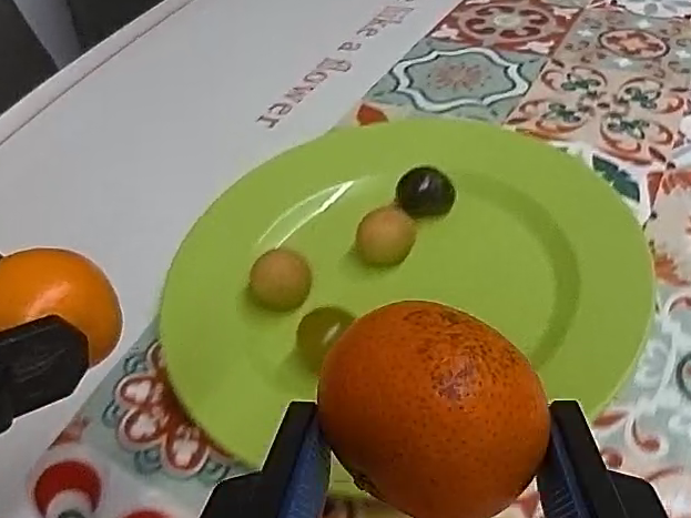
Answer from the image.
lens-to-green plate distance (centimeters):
32
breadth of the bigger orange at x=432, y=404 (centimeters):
4
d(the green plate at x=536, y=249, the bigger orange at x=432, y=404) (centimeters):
23
